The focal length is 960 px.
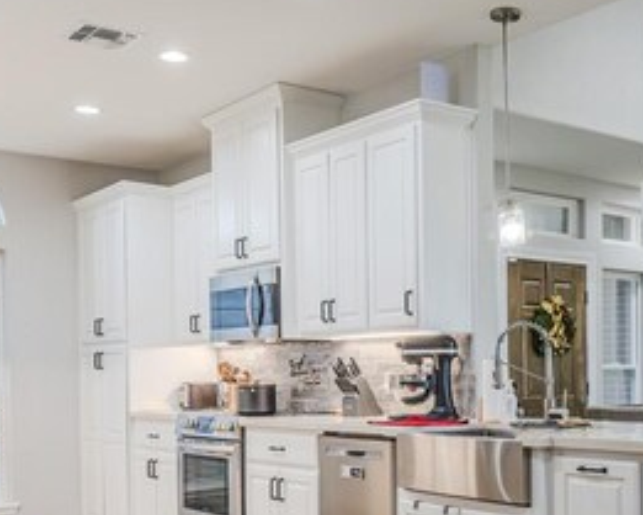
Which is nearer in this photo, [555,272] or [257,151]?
[257,151]

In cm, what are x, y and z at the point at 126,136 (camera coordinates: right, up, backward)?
(-127, 78, -696)

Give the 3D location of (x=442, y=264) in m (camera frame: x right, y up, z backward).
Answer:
(0.60, -0.04, -4.72)

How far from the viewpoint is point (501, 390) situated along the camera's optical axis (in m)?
4.46

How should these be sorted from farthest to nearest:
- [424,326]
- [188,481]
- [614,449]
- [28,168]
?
[28,168]
[188,481]
[424,326]
[614,449]

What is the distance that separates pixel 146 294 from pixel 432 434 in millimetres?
3379

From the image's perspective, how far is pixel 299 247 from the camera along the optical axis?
5.53 m

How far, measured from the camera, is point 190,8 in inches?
181

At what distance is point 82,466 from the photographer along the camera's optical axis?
24.0ft

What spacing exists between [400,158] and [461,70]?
607mm

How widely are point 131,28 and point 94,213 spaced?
8.75 feet

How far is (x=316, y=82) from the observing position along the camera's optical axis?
222 inches

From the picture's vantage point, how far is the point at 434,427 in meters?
4.30

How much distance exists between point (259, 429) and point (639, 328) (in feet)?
14.7

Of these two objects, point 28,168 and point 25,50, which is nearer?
point 25,50

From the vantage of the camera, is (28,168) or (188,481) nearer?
(188,481)

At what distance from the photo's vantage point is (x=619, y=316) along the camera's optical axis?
834 centimetres

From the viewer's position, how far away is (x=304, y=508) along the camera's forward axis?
481cm

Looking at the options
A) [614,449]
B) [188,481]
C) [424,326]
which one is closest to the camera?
[614,449]

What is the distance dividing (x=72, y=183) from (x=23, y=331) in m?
1.17

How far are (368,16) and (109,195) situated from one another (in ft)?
10.1

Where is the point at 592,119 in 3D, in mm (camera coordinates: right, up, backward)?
(1725, 876, -6077)

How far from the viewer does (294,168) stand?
5623mm
